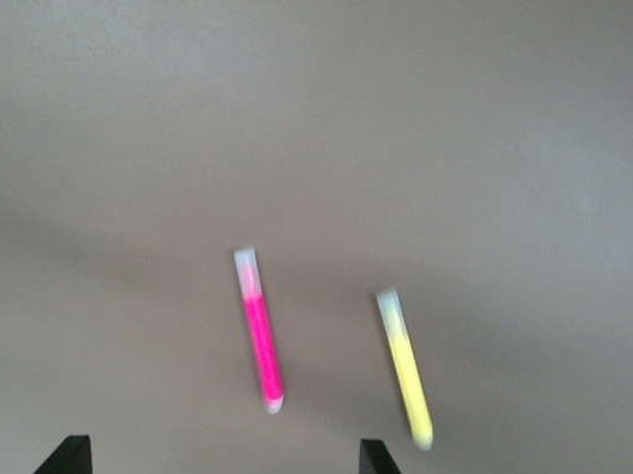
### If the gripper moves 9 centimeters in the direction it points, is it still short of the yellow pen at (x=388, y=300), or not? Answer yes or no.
Yes

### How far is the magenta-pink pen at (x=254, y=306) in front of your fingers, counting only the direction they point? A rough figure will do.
It's 18 centimeters.

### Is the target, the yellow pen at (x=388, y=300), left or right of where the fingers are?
Looks like right.

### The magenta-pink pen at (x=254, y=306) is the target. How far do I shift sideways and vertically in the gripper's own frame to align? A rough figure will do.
Move the gripper 1 centimeter to the right and 2 centimeters up.

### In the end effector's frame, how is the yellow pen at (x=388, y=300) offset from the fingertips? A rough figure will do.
The TCP reaches the yellow pen at (x=388, y=300) after a tool-frame translation of 11 centimeters right, 3 centimeters up and 18 centimeters forward.

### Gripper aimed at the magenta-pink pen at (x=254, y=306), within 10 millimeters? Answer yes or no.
No

